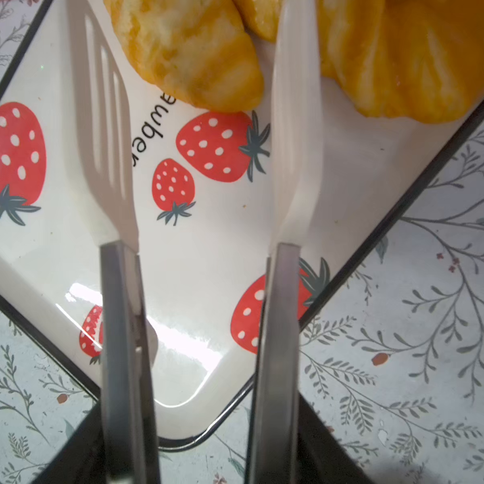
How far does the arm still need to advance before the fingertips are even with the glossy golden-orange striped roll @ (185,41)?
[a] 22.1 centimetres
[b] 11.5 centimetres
b
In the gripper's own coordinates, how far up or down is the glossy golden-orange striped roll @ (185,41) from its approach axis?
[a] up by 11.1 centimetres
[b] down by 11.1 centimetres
a
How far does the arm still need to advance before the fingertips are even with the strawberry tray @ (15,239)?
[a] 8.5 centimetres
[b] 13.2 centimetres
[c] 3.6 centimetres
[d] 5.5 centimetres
b
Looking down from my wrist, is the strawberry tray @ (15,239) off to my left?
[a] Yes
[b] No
a
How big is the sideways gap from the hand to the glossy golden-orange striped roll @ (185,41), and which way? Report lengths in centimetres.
left by 1.1 centimetres
